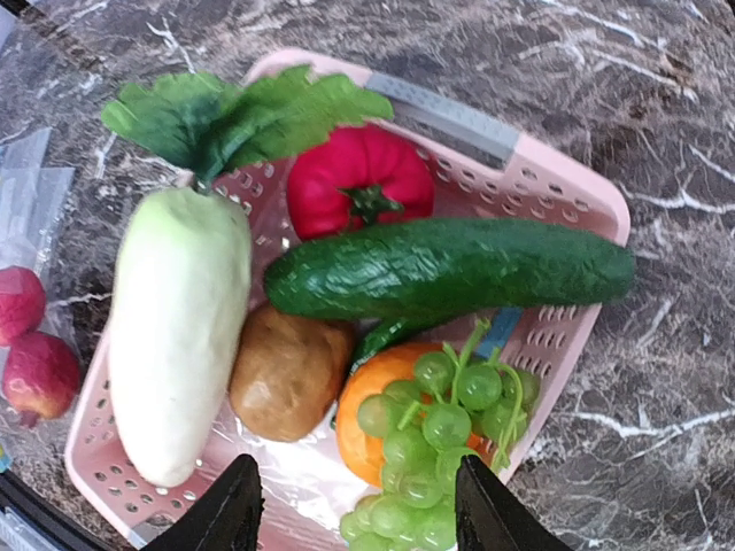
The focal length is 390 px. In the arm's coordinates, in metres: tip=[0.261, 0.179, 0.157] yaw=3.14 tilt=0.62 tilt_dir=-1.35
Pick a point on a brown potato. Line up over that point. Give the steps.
Brown potato: pixel (292, 361)
Going straight down, the gripper lands at: (381, 429)
Error right in the image ≈ -0.048 m
Error up in the image ≈ 0.025 m
Image right, in the arm's axes = (cos(yaw), sin(yaw)) = (cos(3.14), sin(3.14)) = (-1.000, 0.002)
Image up, in the arm's axes = (-sin(yaw), cos(yaw)) = (-0.002, -1.000)
Move = error right × image right + error up × image up = -0.048 × (-1.000, 0.002) + 0.025 × (-0.002, -1.000) = (0.048, -0.025) m
New position = tip + move = (0.261, 0.179) + (0.048, -0.025) = (0.309, 0.154) m
Length of the move = √(0.048² + (-0.025)²) = 0.054 m
Lined up to begin with (within 0.02 m)? 0.054 ≥ 0.02, so no
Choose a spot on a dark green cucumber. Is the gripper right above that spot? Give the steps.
Dark green cucumber: pixel (434, 269)
Going straight down, the gripper lands at: (381, 429)
Error right in the image ≈ 0.022 m
Error up in the image ≈ 0.062 m
Image right, in the arm's axes = (cos(yaw), sin(yaw)) = (cos(3.14), sin(3.14)) = (-1.000, 0.002)
Image up, in the arm's axes = (-sin(yaw), cos(yaw)) = (-0.002, -1.000)
Move = error right × image right + error up × image up = 0.022 × (-1.000, 0.002) + 0.062 × (-0.002, -1.000) = (-0.022, -0.062) m
New position = tip + move = (0.261, 0.179) + (-0.022, -0.062) = (0.239, 0.117) m
Length of the move = √((-0.022)² + (-0.062)²) = 0.066 m
Lined up (within 0.02 m)? 0.066 ≥ 0.02, so no
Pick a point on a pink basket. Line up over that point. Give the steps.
Pink basket: pixel (536, 184)
Going straight down, the gripper lands at: (381, 429)
Error right in the image ≈ 0.077 m
Error up in the image ≈ 0.109 m
Image right, in the arm's axes = (cos(yaw), sin(yaw)) = (cos(3.14), sin(3.14)) = (-1.000, 0.002)
Image up, in the arm's axes = (-sin(yaw), cos(yaw)) = (-0.002, -1.000)
Move = error right × image right + error up × image up = 0.077 × (-1.000, 0.002) + 0.109 × (-0.002, -1.000) = (-0.077, -0.109) m
New position = tip + move = (0.261, 0.179) + (-0.077, -0.109) = (0.184, 0.070) m
Length of the move = √((-0.077)² + (-0.109)²) = 0.133 m
Lined up to begin with (within 0.02 m)? 0.133 ≥ 0.02, so no
